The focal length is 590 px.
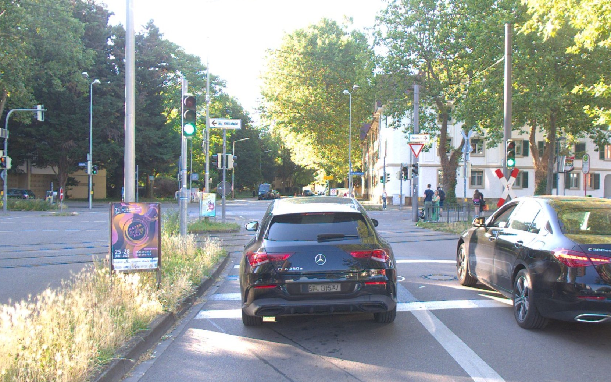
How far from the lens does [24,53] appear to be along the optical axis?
43.0 meters

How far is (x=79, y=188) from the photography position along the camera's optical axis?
6996 cm

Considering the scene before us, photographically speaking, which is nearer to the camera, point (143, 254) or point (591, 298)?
point (591, 298)

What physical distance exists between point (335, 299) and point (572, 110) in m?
35.6

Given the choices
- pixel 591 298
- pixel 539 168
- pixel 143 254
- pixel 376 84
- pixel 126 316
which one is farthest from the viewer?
pixel 539 168

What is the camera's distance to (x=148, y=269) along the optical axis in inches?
316

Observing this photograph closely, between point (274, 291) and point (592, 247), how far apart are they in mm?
3120

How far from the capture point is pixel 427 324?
6.74 meters

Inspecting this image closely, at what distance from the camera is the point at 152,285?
7927 mm

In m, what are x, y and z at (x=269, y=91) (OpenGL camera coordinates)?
(-4.03, 10.59, -66.35)

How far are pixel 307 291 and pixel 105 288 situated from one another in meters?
3.02

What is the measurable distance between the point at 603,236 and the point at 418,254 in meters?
8.72

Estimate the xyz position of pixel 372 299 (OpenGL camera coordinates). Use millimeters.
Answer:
(669, -1032, -5901)

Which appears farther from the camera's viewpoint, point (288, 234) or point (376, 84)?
point (376, 84)

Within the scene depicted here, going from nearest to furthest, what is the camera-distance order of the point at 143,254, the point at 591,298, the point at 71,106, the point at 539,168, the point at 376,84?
the point at 591,298 < the point at 143,254 < the point at 376,84 < the point at 539,168 < the point at 71,106

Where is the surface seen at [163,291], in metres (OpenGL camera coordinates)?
(-1.79, -1.21, -7.57)

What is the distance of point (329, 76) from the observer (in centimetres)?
6232

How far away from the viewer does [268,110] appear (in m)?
67.0

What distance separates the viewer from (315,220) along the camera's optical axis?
6.19m

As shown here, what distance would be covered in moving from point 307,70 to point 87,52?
2420cm

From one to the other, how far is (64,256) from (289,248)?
9.81 m

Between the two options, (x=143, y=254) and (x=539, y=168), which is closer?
(x=143, y=254)

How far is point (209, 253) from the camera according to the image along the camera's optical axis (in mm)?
11215
